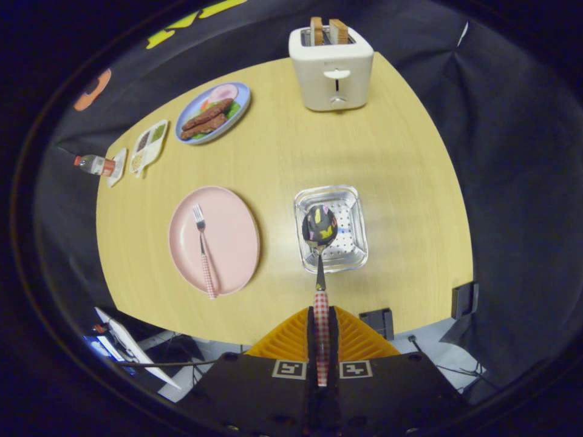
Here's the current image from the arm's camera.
How much distance separates the camera from the fork located at (203, 245)? Answer in cm. Number only.
34.2

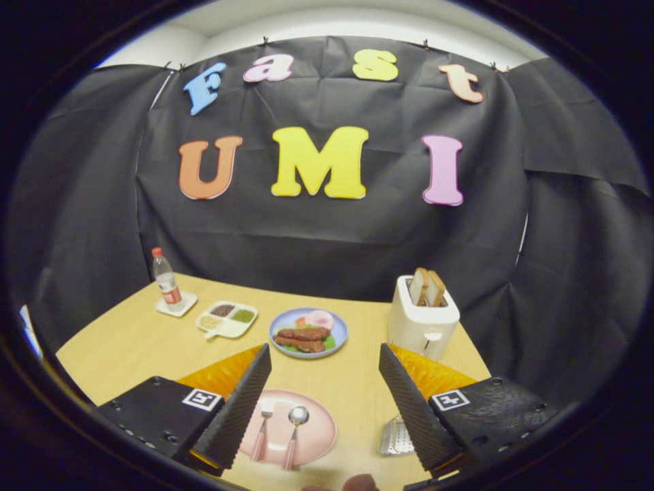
How much distance separates the camera from the divided condiment dish located at (227, 319)? Answer in cm. Number only.
52.1

